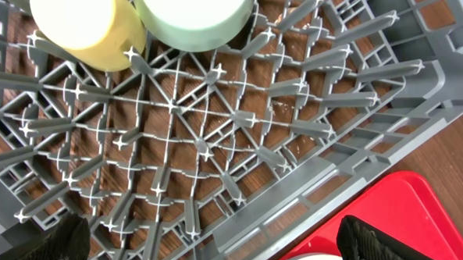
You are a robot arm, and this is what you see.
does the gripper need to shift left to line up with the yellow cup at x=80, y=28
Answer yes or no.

Yes.

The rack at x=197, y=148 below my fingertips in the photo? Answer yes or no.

No.

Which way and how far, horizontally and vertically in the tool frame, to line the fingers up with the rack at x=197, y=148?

0.7 in left and 2.3 in down.

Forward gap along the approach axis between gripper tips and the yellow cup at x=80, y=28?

4.8 in.

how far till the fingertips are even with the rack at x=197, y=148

6.9 in.

